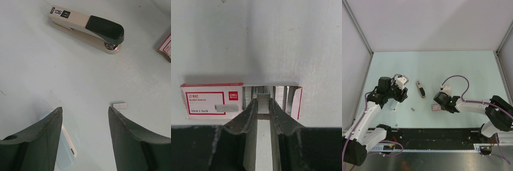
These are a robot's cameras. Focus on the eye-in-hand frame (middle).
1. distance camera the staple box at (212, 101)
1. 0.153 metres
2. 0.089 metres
1. 0.153 metres
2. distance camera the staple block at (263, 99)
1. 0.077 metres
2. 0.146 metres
2. 0.146 metres
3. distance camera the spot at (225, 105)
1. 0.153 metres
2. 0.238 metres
1. 0.153 metres
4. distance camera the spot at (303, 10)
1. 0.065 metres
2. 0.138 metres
2. 0.138 metres
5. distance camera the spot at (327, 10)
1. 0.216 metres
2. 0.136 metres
2. 0.136 metres
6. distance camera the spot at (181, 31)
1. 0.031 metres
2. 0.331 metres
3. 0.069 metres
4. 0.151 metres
4. 0.151 metres
